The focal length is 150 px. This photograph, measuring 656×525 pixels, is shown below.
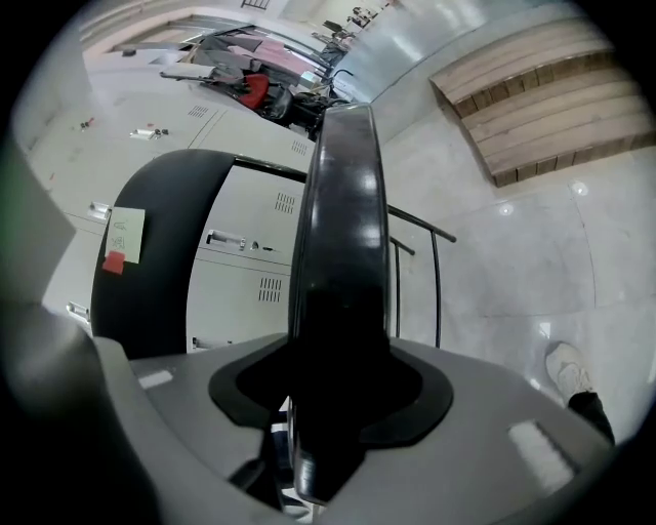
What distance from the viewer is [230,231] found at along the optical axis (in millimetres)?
389

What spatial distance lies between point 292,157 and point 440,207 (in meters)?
0.673

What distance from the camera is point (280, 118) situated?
836 millimetres

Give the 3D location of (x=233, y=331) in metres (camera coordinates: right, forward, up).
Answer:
(-0.264, 0.351, -0.201)

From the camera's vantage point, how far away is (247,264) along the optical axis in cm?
40.5

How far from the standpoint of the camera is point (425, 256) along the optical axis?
24.90 inches

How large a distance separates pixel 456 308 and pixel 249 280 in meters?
0.717

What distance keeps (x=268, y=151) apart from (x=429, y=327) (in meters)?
0.948

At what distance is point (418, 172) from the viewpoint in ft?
2.362

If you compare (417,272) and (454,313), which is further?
(417,272)

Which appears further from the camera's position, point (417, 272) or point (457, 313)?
point (417, 272)

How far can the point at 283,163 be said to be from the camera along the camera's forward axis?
0.518 metres

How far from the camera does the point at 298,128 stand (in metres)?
1.081

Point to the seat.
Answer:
[333,255]

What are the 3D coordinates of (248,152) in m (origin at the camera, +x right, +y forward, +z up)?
(-0.292, 0.445, 0.368)

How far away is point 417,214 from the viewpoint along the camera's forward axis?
695 millimetres

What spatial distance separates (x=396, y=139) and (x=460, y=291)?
1.042 m

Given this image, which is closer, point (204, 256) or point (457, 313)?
point (204, 256)
